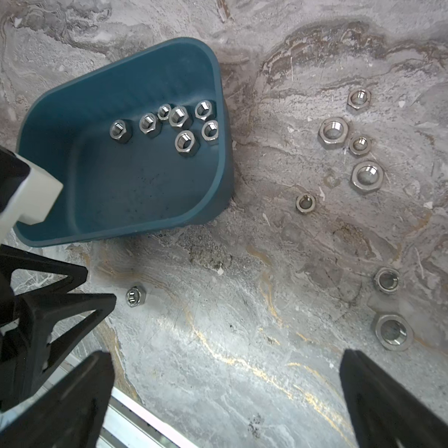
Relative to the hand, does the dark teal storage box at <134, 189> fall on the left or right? Left, as far as I can tell.
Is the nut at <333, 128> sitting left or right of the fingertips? Right!
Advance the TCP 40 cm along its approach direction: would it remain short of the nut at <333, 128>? nope
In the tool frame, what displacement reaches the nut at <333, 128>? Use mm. Go 96 mm to the right, 56 mm up and 182 mm forward.
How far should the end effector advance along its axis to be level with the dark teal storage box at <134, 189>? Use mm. That'd be 219 mm.
